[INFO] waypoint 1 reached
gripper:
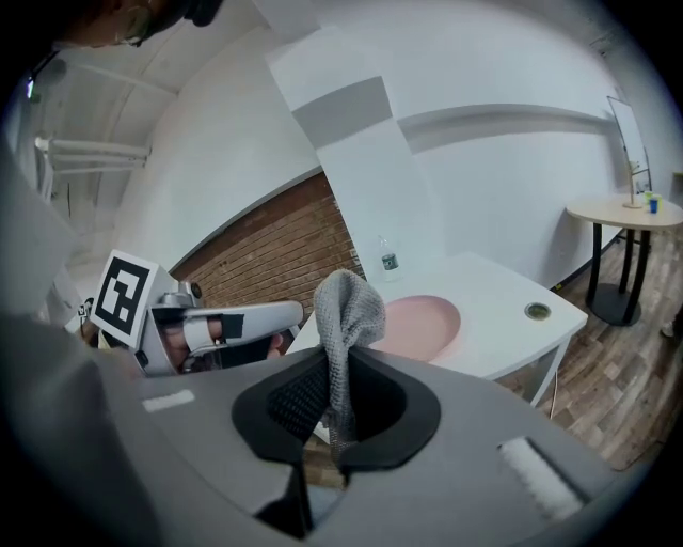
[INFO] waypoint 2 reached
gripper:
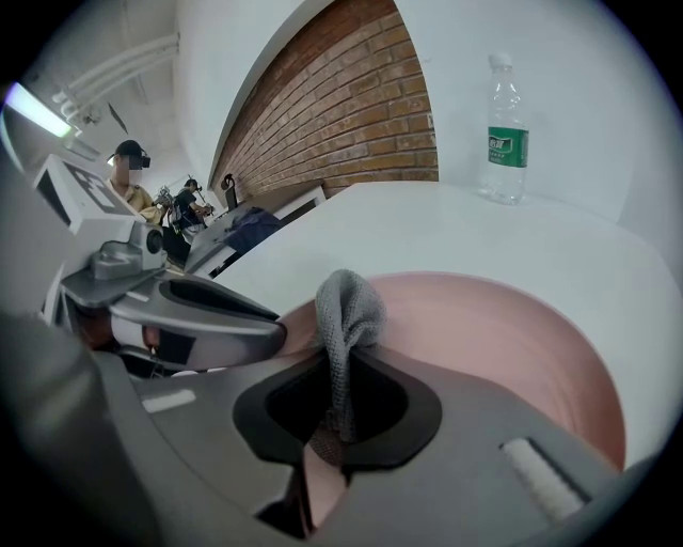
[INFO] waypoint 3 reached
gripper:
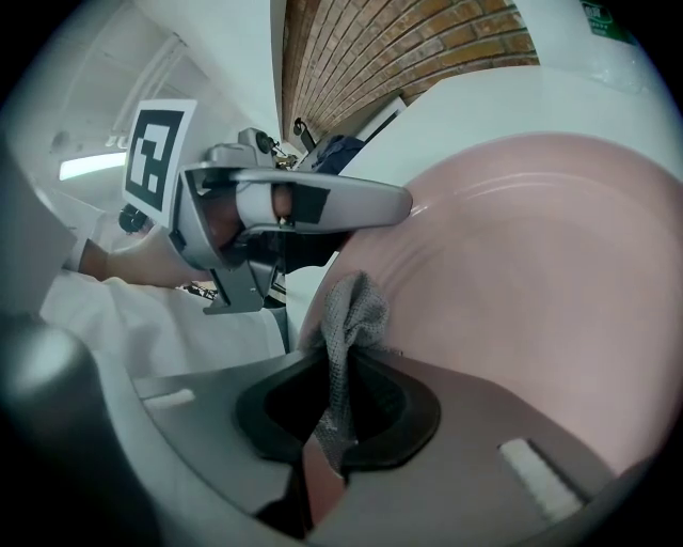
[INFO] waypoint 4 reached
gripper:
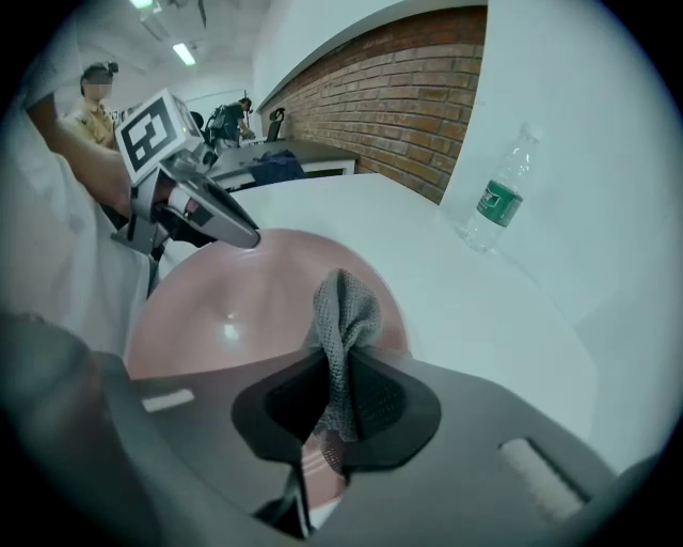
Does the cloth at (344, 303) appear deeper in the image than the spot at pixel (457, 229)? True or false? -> False
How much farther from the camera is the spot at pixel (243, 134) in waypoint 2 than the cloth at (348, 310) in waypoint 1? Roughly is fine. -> 33 in
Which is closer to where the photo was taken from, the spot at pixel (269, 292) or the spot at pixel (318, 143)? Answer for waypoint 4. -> The spot at pixel (269, 292)
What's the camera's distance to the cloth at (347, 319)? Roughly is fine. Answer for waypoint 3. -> Approximately 4 in
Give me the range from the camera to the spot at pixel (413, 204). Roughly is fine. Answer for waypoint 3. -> Approximately 4 in
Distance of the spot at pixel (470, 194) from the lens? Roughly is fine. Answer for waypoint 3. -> Approximately 3 in
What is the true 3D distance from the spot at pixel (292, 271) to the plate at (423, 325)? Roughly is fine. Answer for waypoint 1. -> Approximately 36 in
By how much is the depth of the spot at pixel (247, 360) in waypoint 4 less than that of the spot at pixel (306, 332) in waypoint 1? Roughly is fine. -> 18 in
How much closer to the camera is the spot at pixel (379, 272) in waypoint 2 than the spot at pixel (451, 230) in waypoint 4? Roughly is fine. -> 4 in
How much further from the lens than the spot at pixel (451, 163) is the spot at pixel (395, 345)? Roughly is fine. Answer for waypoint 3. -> Approximately 1 in
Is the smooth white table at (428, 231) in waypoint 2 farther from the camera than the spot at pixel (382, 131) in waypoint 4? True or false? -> False
